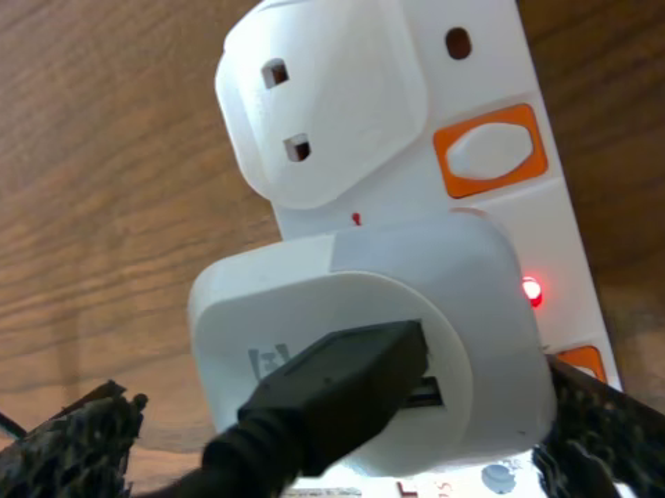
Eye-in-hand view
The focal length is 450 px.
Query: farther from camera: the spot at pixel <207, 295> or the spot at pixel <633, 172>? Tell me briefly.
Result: The spot at pixel <633, 172>.
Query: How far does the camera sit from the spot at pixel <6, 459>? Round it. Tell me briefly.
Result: Estimated at 6 centimetres.
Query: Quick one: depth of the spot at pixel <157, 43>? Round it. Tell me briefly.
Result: About 15 centimetres.
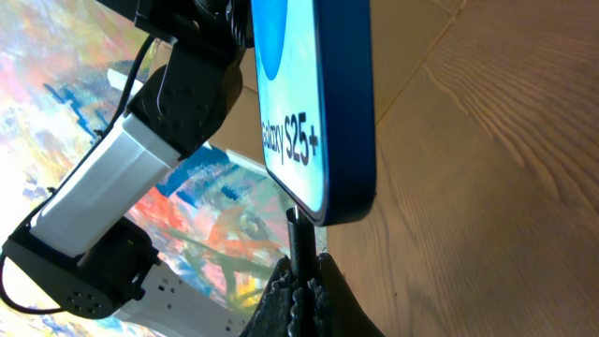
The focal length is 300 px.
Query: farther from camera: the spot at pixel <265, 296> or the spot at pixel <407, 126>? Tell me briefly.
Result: The spot at pixel <407, 126>.
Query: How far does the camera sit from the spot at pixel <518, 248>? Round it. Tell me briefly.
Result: Estimated at 32 centimetres.
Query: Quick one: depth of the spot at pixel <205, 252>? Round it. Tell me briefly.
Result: About 121 centimetres.
